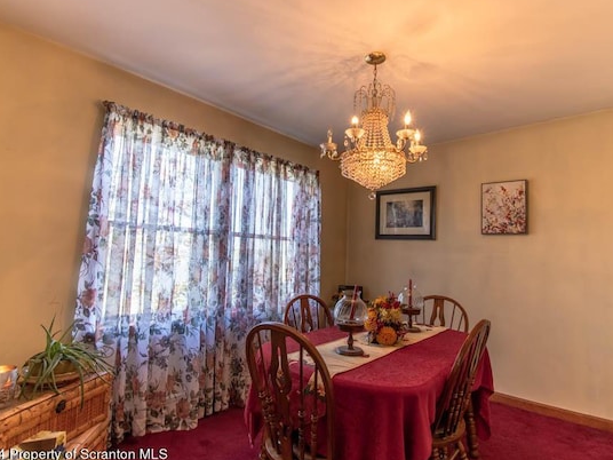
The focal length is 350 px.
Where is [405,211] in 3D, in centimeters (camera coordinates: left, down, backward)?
(-110, -21, -385)

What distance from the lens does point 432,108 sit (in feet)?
9.32

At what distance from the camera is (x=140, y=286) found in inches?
96.9

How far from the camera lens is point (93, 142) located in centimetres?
233

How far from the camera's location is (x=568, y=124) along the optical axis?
114 inches

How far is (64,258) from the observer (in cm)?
220

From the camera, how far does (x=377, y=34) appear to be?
1.94 m

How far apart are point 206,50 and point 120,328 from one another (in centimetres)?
184

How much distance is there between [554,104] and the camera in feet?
8.76

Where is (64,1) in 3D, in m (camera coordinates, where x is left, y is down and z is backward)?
(1.21, -1.15, -1.86)

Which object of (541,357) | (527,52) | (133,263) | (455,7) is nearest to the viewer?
(455,7)

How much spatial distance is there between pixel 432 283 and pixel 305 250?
1.35 meters

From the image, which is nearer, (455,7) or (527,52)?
(455,7)

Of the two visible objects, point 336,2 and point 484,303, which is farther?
point 484,303

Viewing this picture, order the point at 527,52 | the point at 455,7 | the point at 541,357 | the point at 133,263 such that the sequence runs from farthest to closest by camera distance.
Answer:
the point at 541,357 → the point at 133,263 → the point at 527,52 → the point at 455,7

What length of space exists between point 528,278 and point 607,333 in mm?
664

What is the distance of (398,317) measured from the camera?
79.5 inches

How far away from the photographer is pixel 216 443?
7.74 ft

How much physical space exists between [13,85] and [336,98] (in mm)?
2007

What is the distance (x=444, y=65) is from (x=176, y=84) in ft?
6.19

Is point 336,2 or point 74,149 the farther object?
point 74,149

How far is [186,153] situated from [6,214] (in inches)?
44.8

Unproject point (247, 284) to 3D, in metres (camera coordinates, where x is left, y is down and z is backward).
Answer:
(0.50, 0.47, -3.10)
